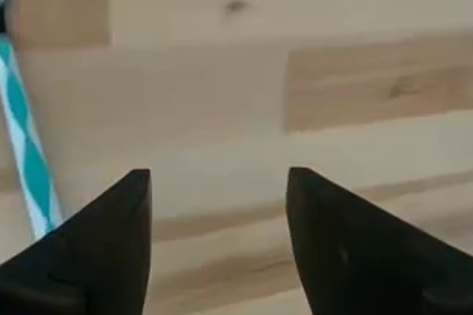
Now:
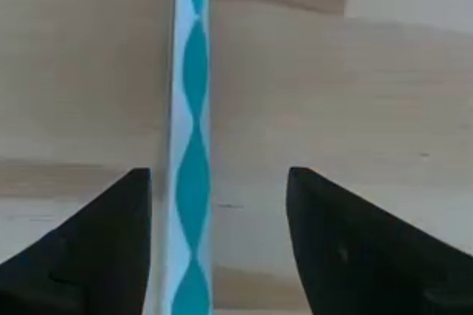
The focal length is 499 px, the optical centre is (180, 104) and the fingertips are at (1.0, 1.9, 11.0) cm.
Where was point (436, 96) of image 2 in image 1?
[189, 85]
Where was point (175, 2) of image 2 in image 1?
out of view
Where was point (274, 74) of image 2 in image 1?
[73, 92]
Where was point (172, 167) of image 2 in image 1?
[19, 165]
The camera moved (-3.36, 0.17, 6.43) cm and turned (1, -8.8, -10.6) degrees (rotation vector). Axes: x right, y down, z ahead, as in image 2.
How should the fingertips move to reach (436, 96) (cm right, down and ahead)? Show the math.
In image 1: (189, 85)
Lens distortion: small
Without the rotation = (189, 85) rotated by (-1, 8.8, 10.6) degrees = (269, 103)
Parallax in x = 269 - 436 = -167 px
Pixels from centre = 269 - 180 = 89 px
Depth = (focal length × move right - pixels from centre × move ahead) / parallax = (499 × (-3.36) - 89 × 6.43) / (-167) = (-1676.64 - 572.27) / (-167) = -2248.91 / (-167) = 13.5 cm
Right of the camera = (x - centre x) × depth / focal length = (436 - 180) × 13.5 / 499 = 6.9 cm
Down from the camera = (y - centre y) × depth / focal length = (96 - 104) × 13.5 / 499 = -0.2 cm
From the fingertips = (right, down, depth) - fingertips = (6.9, -0.2, 13.5) - (1.0, 1.9, 11.0) = (5.9, -2.1, 2.5) cm
If I closed now, would that point be between the fingertips? no
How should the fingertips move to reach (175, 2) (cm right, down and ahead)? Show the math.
In image 1: out of view, so can't triangulate
Depth by eye ≈ 11.7 cm
Right of the camera = (x - centre x) × depth / focal length = (175 - 180) × 11.7 / 499 = -0.1 cm
Down from the camera = (y - centre y) × depth / focal length = (2 - 104) × 11.7 / 499 = -2.4 cm
From the fingertips = (right, down, depth) - fingertips = (-0.1, -2.4, 11.7) - (1.0, 1.9, 11.0) = (-1.1, -4.3, 0.7) cm
If I closed now, would that point be between the fingertips? no
